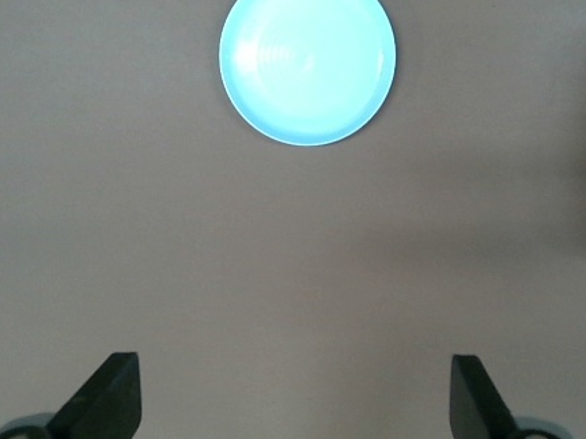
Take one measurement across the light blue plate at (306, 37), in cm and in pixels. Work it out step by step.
Actual size ≈ 18.5 cm
Edges: (220, 55), (394, 55)
Size in the image = 394 - 220 = 174 px
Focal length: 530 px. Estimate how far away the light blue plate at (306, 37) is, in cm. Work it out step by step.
Distance from the camera = focal length × actual size / size in the image = 530 × 18.5 / 174 = 56.4 cm
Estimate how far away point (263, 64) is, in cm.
56.9
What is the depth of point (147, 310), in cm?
62.4
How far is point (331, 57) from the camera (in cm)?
56.7
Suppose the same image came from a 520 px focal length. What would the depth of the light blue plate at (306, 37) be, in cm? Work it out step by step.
Distance from the camera = focal length × actual size / size in the image = 520 × 18.5 / 174 = 55.3 cm
